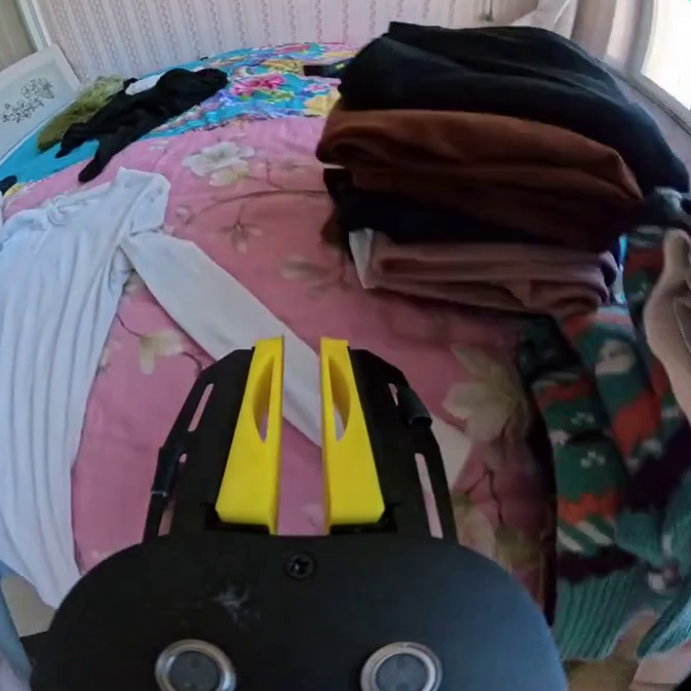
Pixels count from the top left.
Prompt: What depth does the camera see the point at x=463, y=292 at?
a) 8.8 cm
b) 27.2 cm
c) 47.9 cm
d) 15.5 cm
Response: b

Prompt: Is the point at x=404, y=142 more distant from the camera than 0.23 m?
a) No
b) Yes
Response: a

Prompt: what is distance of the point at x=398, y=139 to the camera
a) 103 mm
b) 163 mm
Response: b

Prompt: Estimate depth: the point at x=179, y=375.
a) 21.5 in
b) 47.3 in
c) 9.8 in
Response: c

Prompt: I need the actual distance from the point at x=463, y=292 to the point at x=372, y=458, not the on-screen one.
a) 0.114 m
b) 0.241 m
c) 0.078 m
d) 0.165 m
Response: b

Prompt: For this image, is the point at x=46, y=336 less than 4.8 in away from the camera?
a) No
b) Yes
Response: a

